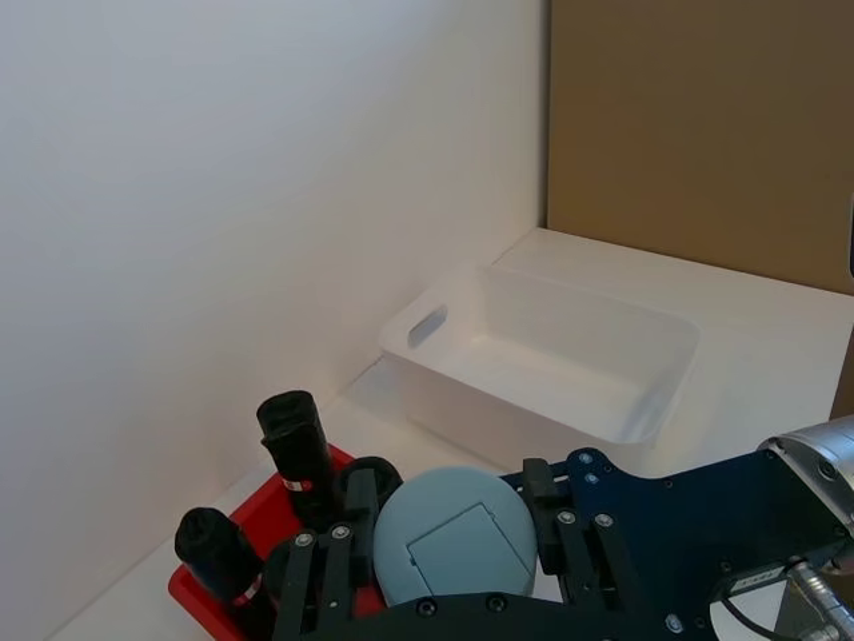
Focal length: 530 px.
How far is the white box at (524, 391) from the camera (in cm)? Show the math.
Real span ~ 22.2 cm
Edges: (503, 466), (556, 283)
Span in pixels = sqrt((556 - 503)**2 + (466 - 283)**2) = 191 px
Distance from the camera = focal length * real span / span in pixels = 530 * 22.2 / 191 = 61.6 cm
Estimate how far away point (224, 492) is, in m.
0.568
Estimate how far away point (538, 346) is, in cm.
67.7
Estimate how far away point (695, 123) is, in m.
0.743
